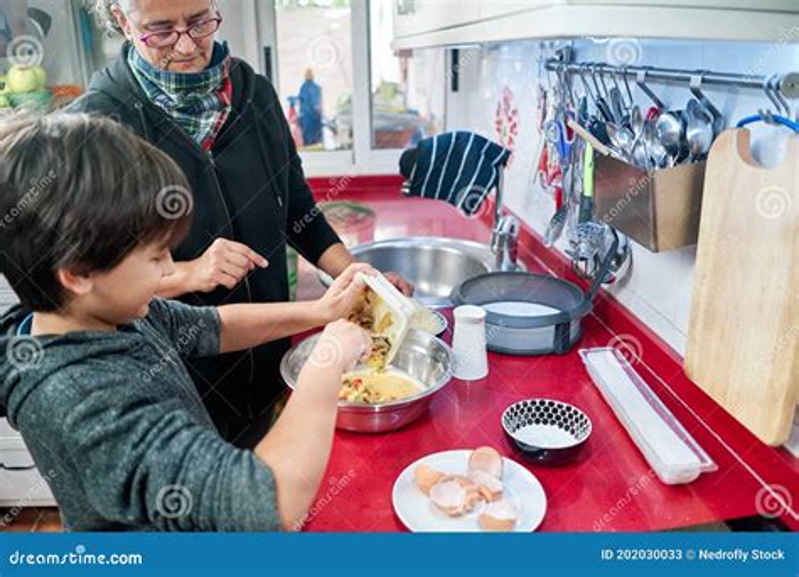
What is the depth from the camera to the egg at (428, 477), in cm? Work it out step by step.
Edge pixels: (417, 465), (440, 481)
Actual size across the line of sight ≈ 2.8 cm
Size in the image = √((440 - 417)² + (481 - 465)²) = 28 px
Focal length ≈ 670 px
Depth = focal length × actual size / size in the image = 670 × 2.8 / 28 = 67.0 cm
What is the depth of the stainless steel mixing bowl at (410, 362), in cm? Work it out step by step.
Edge pixels: (281, 376), (452, 372)
Actual size across the line of sight ≈ 22.4 cm
Size in the image = √((452 - 281)² + (376 - 372)²) = 171 px
Depth = focal length × actual size / size in the image = 670 × 22.4 / 171 = 87.8 cm
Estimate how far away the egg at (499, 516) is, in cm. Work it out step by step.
Edge pixels: (478, 515), (517, 515)
Actual size across the line of sight ≈ 3.6 cm
Size in the image = 517 - 478 = 39 px
Depth = focal length × actual size / size in the image = 670 × 3.6 / 39 = 61.8 cm
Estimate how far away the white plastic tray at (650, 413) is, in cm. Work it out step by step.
Edge pixels: (582, 349), (695, 480)
Actual size across the line of sight ≈ 19.5 cm
Size in the image = √((695 - 582)² + (480 - 349)²) = 173 px
Depth = focal length × actual size / size in the image = 670 × 19.5 / 173 = 75.5 cm
